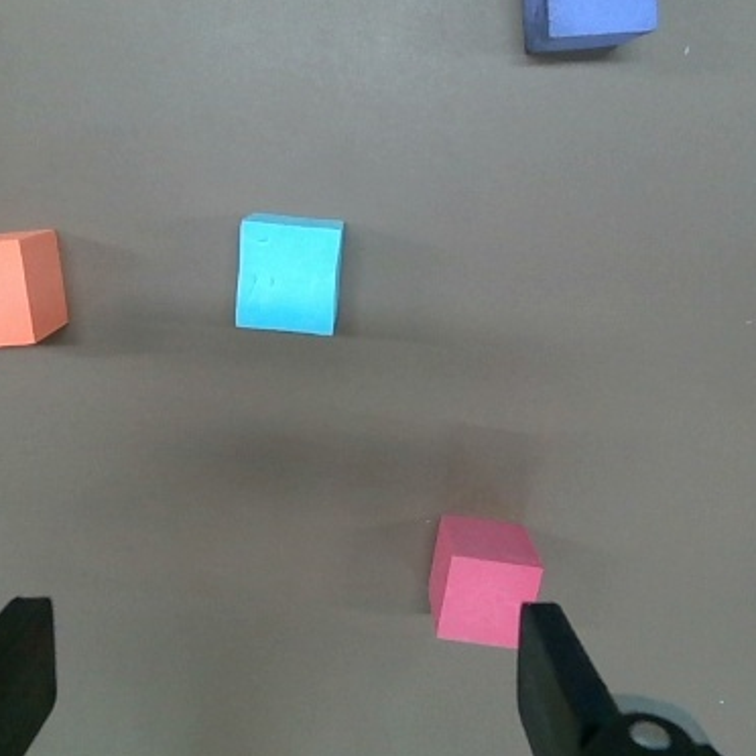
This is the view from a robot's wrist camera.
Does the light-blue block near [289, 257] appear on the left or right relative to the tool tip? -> left
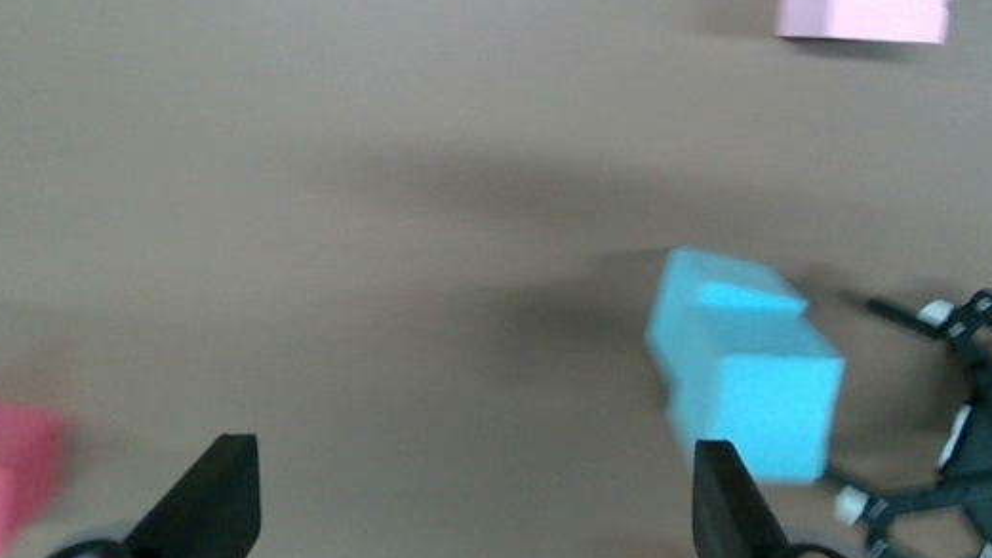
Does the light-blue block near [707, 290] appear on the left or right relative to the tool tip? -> right
